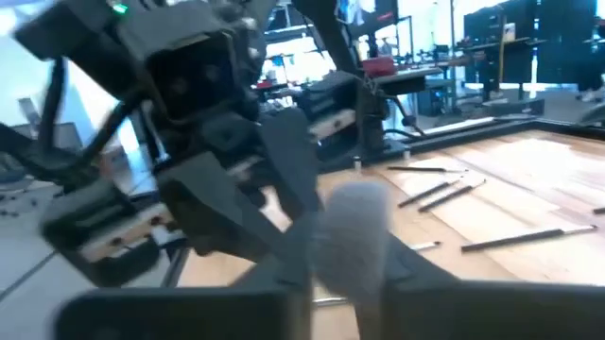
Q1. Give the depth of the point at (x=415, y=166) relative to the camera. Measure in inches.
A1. 22.9 inches.

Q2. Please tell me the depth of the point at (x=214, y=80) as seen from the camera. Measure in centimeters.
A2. 16.3 centimeters.

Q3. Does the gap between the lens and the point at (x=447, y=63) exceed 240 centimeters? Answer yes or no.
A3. Yes.

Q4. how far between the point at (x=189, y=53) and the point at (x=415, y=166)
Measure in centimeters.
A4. 51.4 centimeters.

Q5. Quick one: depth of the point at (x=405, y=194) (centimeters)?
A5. 47.7 centimeters.

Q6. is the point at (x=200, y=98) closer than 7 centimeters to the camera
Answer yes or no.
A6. No.

